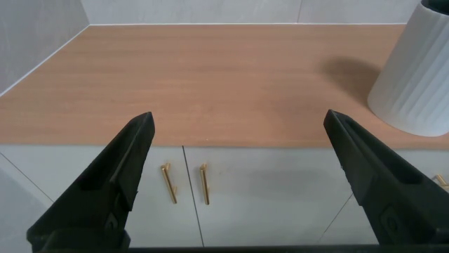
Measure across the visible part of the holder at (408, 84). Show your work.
True size ≈ 19.8 cm
Endpoints: (408, 20), (408, 132)
Size in pixels = 132 - 20 = 112 px
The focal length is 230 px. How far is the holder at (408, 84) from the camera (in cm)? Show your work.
Distance = focal length * true size / size in pixels = 230 * 19.8 / 112 = 40.7 cm
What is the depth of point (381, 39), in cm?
76.1
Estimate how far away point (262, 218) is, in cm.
72.4
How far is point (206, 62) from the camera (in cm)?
63.9
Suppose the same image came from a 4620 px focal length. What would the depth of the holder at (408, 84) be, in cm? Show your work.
Distance = focal length * true size / size in pixels = 4620 * 19.8 / 112 = 816.8 cm
